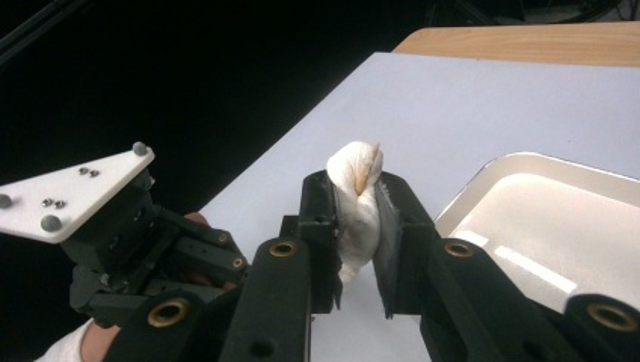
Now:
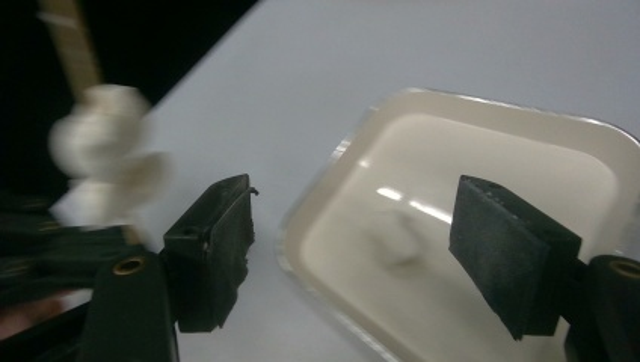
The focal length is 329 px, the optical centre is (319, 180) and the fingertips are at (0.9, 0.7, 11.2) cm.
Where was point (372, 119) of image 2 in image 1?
[484, 176]
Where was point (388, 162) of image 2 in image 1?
[497, 215]
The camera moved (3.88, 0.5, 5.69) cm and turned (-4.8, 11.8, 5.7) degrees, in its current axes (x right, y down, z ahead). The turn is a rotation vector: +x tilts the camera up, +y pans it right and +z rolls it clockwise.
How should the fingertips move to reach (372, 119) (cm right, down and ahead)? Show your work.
Same point in image 1: (484, 176)
Lens distortion: small
Without the rotation = (484, 176) rotated by (4.8, -11.8, -5.7) degrees = (405, 138)
Disparity in x = 405 − 372 = 33 px
Pixels from centre = 405 − 319 = 86 px
Depth = (focal length × move right − pixels from centre × move ahead) ÷ disparity = (329 × 3.88 − 86 × 5.69) ÷ 33 = (1276.52 − 489.34) ÷ 33 = 787.18 ÷ 33 = 23.9 cm
Right of the camera = (x − centre x) × depth ÷ focal length = (372 − 319) × 23.9 ÷ 329 = 3.9 cm
Down from the camera = (y − centre y) × depth ÷ focal length = (119 − 180) × 23.9 ÷ 329 = -4.4 cm
From the fingertips = (right, down, depth) − fingertips = (3.9, -4.4, 23.9) − (0.9, 0.7, 11.2) = (3.0, -5.1, 12.7) cm
Between the fingers? no
